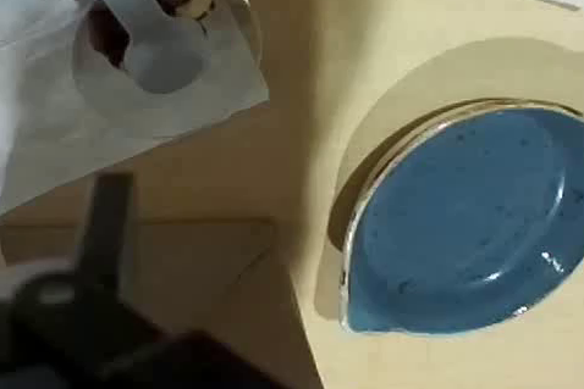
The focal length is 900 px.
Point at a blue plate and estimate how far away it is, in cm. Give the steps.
Pixel: (490, 195)
Endpoints: (400, 331), (555, 105)
Size in the image = sqrt((555 - 400)^2 + (331 - 105)^2) = 274 px
Real size: about 18.0 cm
Depth = focal length * real size / size in the image = 900 * 18.0 / 274 = 59.1 cm
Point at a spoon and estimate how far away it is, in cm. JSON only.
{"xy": [165, 61], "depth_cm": 43.1}
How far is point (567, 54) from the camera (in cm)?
55.4
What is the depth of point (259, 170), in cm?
54.3
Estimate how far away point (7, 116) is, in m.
0.482
